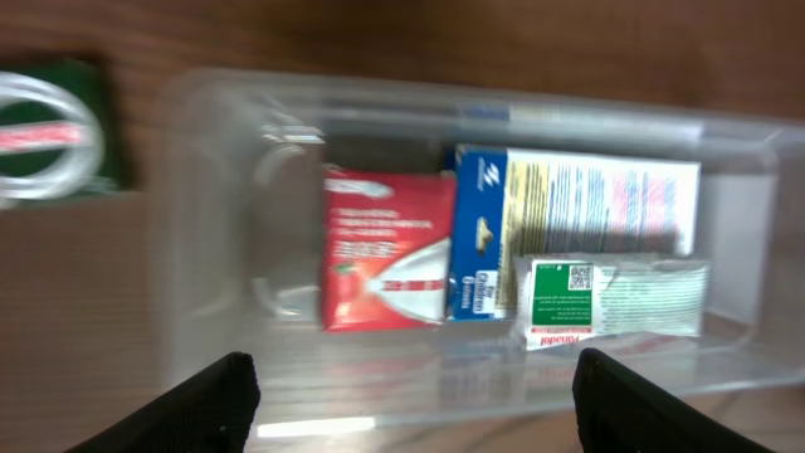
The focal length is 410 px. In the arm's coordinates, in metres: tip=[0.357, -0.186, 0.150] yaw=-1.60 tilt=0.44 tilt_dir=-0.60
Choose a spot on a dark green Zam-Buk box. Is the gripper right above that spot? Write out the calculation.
Dark green Zam-Buk box: pixel (59, 145)
Spot straight below the gripper: (345, 272)
Offset right in the image ≈ -0.131 m
Offset up in the image ≈ 0.061 m
Image right, in the arm's axes = (cos(yaw), sin(yaw)) = (cos(-1.60), sin(-1.60)) = (-0.029, -1.000)
Image up, in the arm's axes = (-sin(yaw), cos(yaw)) = (1.000, -0.029)
Move = offset right * image right + offset up * image up = -0.131 * (-0.029, -1.000) + 0.061 * (1.000, -0.029) = (0.065, 0.129) m
New position = tip + move = (0.357, -0.186) + (0.065, 0.129) = (0.422, -0.057) m
Distance to move = sqrt(0.065^2 + 0.129^2) = 0.144 m
Lined up (within 0.02 m)? 0.144 >= 0.02, so no
